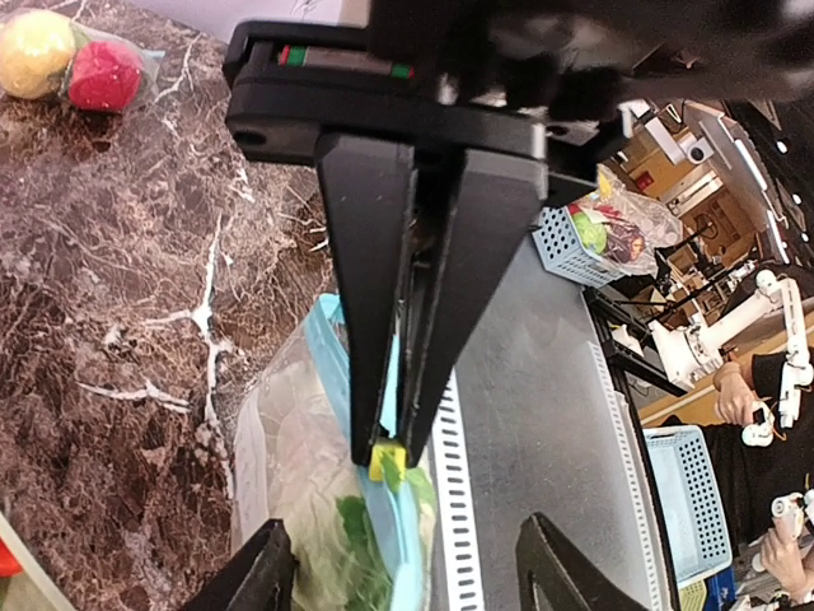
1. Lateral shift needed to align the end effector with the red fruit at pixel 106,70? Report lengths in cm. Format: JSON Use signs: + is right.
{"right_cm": -24}
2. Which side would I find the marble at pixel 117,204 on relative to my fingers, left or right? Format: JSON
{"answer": "left"}
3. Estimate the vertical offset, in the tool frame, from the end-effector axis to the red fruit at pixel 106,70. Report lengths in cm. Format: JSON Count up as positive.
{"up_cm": 16}
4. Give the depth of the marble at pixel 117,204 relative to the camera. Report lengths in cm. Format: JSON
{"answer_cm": 28}
